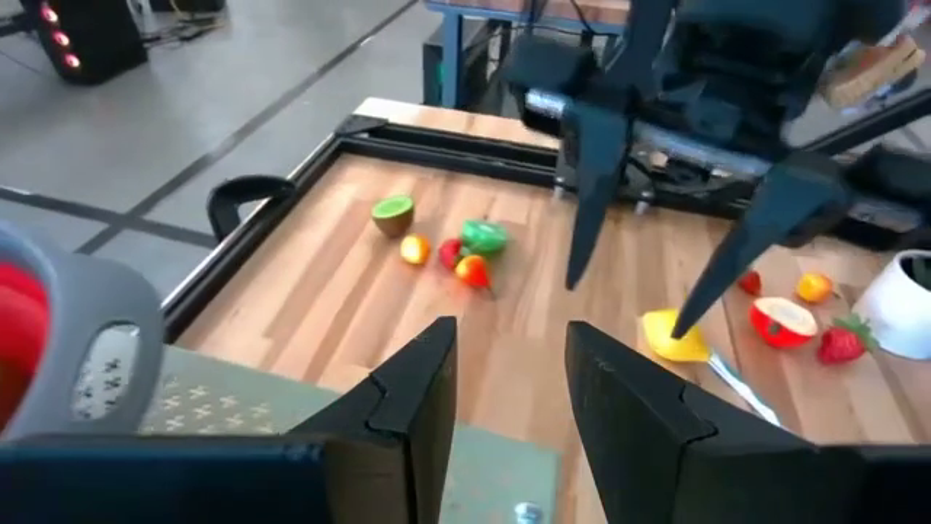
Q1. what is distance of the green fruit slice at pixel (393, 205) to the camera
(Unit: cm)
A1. 53.2 cm.

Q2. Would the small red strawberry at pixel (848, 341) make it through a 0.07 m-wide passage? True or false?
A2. True.

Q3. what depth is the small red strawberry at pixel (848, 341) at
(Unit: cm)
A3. The camera is 42.2 cm from the small red strawberry at pixel (848, 341).

